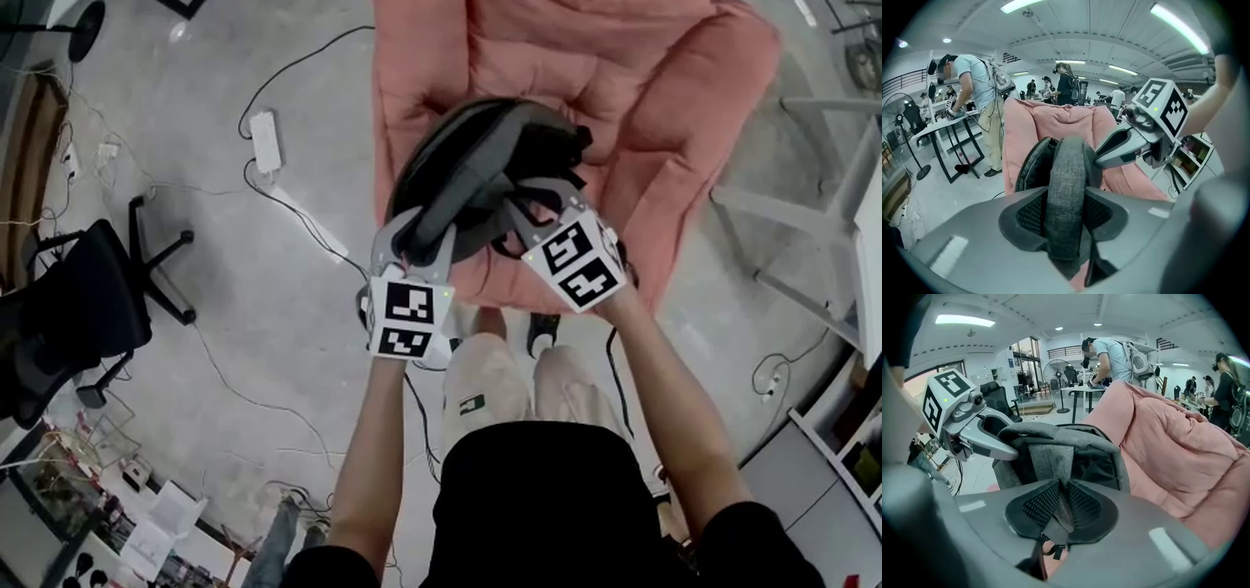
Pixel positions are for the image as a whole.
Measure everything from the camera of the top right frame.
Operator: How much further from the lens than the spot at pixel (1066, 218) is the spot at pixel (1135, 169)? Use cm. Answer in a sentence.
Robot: Seen from the camera, the spot at pixel (1135, 169) lies further off than the spot at pixel (1066, 218) by about 31.1 centimeters.
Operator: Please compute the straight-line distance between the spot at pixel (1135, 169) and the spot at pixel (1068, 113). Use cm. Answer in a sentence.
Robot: A string stretched from the spot at pixel (1135, 169) to the spot at pixel (1068, 113) would measure 48.9 centimeters.
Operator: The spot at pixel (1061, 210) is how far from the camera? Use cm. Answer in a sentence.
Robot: As far as I can tell, the spot at pixel (1061, 210) is 9.2 centimeters from the camera.
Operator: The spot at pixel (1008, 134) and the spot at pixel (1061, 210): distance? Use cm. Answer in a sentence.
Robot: The estimated distance from the spot at pixel (1061, 210) to the spot at pixel (1008, 134) is 28.2 centimeters.
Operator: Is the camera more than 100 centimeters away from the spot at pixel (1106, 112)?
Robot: Nope.
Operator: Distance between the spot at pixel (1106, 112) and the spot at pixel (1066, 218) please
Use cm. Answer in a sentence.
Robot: In the real scene, the spot at pixel (1106, 112) and the spot at pixel (1066, 218) are separated by 62.3 centimeters, point to point.
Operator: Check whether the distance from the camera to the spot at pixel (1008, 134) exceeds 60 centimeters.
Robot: Nope.
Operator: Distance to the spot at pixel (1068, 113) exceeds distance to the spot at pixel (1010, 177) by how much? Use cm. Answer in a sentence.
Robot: Along the optical axis, the spot at pixel (1068, 113) is offset behind the spot at pixel (1010, 177) by 22.1 centimeters.
